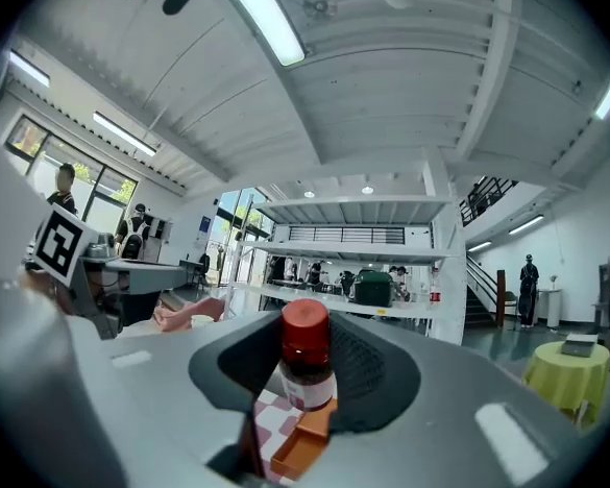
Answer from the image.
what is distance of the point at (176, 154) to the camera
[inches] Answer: 84.1 inches
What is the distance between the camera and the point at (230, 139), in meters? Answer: 1.834 meters
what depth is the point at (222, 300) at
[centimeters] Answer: 136.8 centimeters
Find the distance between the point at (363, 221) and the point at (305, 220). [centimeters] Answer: 68.1 centimeters
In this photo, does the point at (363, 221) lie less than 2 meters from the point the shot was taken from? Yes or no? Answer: Yes
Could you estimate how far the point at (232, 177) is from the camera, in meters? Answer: 2.686 meters
